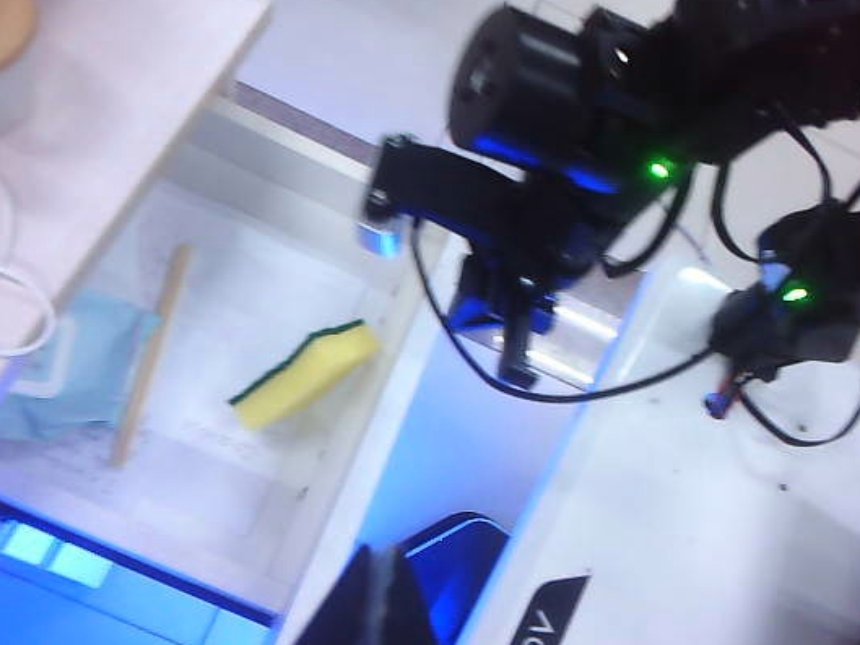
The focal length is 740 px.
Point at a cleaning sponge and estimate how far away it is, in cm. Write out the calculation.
Location: (311, 374)
Edge pixels: (241, 424), (367, 325)
Span in the image = √((367 - 241)² + (424 - 325)²) = 160 px
Actual span ≈ 12.1 cm
Depth = focal length × actual span / span in the image = 740 × 12.1 / 160 = 56.0 cm
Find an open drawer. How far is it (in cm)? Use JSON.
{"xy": [364, 424], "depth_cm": 52.3}
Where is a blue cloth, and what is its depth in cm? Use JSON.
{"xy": [73, 367], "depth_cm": 56.9}
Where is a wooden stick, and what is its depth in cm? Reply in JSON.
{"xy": [152, 353], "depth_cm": 60.9}
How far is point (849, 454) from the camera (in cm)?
54.9
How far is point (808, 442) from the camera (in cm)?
53.9
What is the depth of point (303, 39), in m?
1.564
